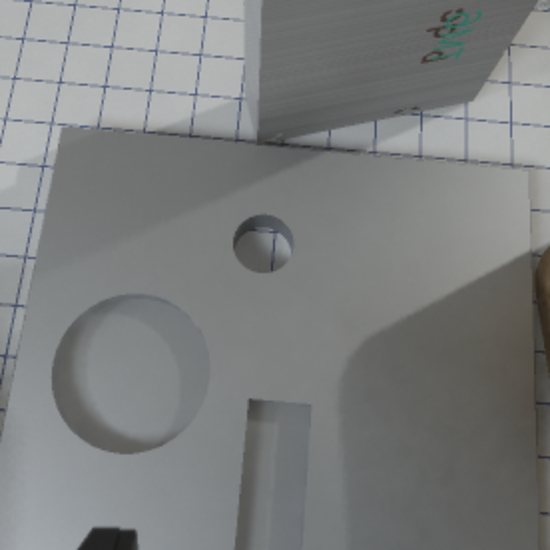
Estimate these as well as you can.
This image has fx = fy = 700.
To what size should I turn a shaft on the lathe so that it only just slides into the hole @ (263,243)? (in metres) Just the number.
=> 0.02
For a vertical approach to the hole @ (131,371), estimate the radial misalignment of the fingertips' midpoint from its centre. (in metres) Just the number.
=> 0.06
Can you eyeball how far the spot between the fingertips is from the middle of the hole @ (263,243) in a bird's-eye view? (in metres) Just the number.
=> 0.08
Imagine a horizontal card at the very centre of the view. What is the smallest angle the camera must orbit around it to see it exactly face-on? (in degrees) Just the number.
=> 14
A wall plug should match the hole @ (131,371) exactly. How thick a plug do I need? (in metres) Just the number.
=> 0.04
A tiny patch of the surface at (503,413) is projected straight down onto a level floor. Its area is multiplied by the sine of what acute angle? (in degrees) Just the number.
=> 90
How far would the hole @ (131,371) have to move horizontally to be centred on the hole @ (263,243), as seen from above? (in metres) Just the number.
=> 0.05
